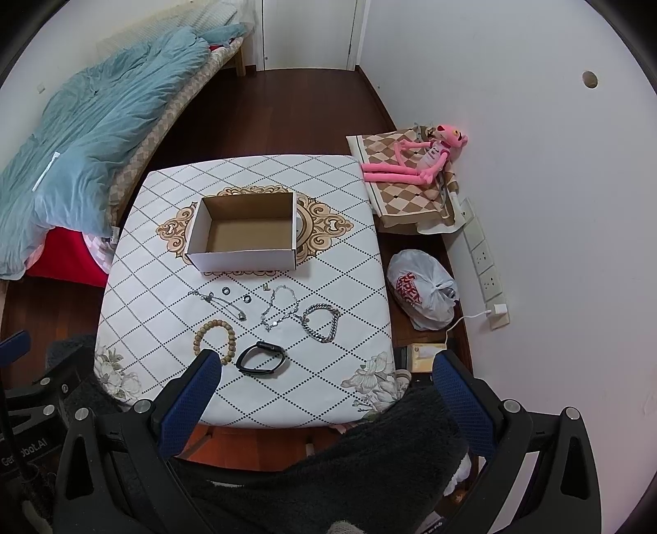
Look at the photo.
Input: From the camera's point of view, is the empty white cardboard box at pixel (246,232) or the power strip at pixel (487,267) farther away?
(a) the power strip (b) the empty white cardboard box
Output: (a) the power strip
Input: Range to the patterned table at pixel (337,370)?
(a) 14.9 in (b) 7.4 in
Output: (a) 14.9 in
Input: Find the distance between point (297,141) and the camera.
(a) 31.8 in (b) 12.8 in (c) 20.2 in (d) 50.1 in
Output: (d) 50.1 in
